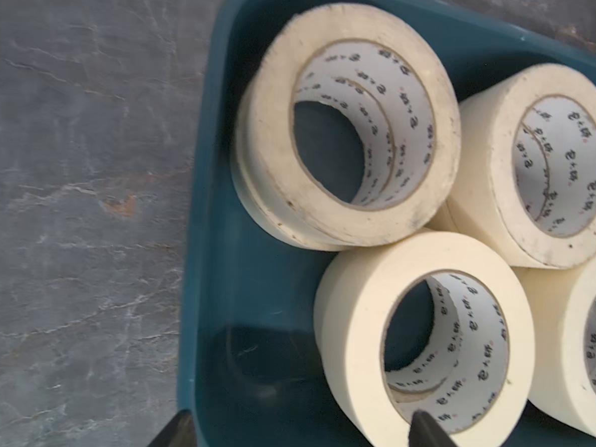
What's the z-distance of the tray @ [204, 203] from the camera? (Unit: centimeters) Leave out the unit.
15.0

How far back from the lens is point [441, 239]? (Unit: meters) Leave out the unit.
0.176

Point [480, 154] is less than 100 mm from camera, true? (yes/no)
No

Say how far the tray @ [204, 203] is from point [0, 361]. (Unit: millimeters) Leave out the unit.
151

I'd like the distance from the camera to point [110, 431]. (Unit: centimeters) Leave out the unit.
19.5

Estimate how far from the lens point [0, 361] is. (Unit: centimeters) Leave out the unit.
18.4

